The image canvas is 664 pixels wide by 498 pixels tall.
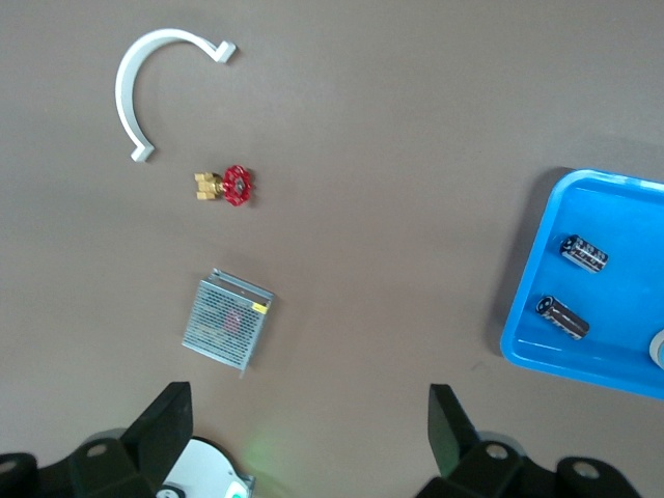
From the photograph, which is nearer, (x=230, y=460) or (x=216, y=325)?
(x=216, y=325)

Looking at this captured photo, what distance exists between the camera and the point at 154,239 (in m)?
0.587

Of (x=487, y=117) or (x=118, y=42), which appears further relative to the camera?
(x=118, y=42)

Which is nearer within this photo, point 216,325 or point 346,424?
point 216,325

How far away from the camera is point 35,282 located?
2.074 ft

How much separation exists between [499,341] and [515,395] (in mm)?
89

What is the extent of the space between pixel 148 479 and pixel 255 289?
46.3 centimetres

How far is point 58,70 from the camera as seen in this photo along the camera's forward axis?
0.540m

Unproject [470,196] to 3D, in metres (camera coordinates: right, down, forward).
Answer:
(0.173, -0.073, 0.514)

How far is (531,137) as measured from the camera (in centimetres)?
48.7

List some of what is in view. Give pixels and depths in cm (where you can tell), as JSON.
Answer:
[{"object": "tray", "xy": [612, 358], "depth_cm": 53.8}, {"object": "metal mesh box", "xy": [228, 322]}]

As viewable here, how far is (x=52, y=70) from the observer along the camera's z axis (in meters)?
0.541

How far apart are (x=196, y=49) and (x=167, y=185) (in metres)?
0.183

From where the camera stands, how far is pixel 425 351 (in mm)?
577

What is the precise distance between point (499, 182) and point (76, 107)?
578mm

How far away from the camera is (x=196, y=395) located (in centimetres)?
64.8

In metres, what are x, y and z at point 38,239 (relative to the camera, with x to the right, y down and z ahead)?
(-0.455, -0.022, 0.612)

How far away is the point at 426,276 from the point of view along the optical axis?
549 mm
